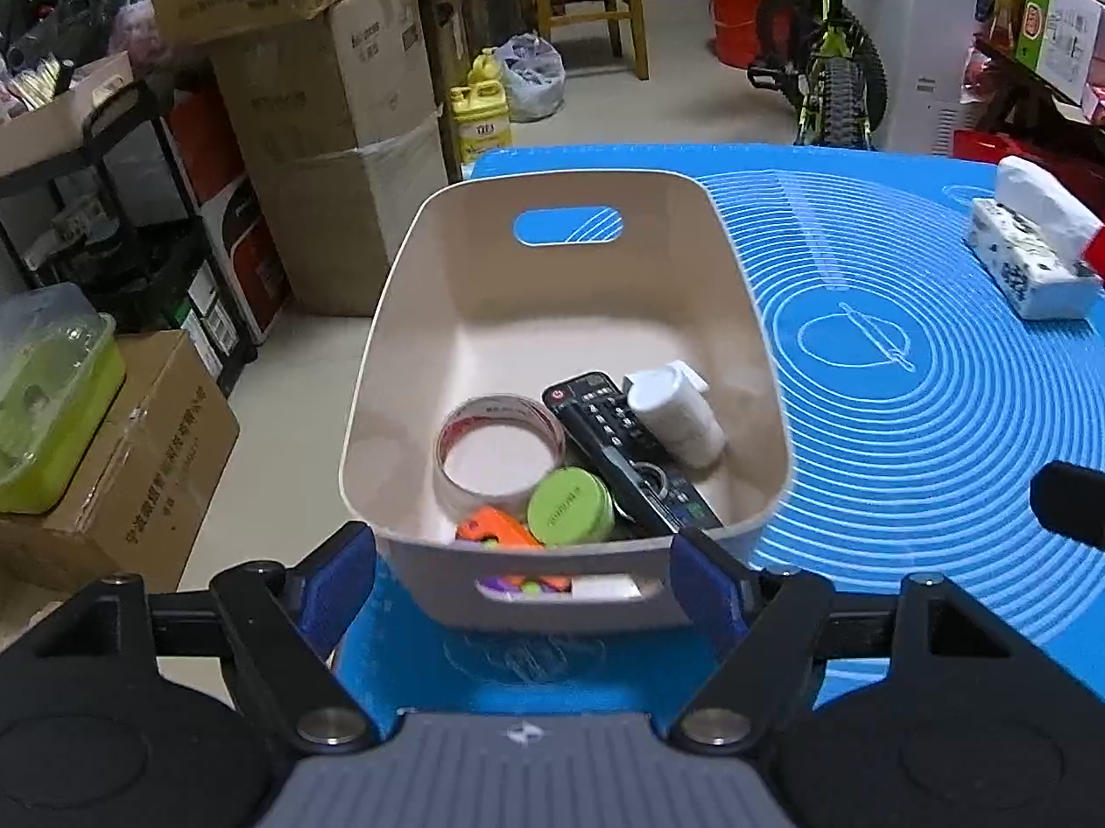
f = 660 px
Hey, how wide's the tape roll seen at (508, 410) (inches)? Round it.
About 3 inches

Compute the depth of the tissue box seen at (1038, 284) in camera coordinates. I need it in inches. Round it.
About 16 inches

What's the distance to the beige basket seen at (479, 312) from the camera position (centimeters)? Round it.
About 50 centimeters

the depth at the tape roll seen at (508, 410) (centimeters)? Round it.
About 43 centimeters

